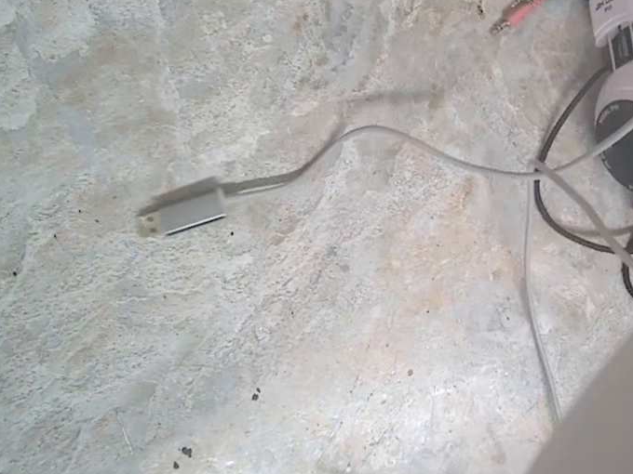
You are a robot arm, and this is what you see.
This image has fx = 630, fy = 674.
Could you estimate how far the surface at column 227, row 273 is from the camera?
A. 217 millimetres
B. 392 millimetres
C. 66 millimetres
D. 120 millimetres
B
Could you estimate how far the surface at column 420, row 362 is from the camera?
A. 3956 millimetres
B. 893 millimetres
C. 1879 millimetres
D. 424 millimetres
D
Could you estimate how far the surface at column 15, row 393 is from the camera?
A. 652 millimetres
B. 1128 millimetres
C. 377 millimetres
C
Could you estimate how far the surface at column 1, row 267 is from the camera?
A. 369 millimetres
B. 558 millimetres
A
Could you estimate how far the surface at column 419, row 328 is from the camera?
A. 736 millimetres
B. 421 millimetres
B
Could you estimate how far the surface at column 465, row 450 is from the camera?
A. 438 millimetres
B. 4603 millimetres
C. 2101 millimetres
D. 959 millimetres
A
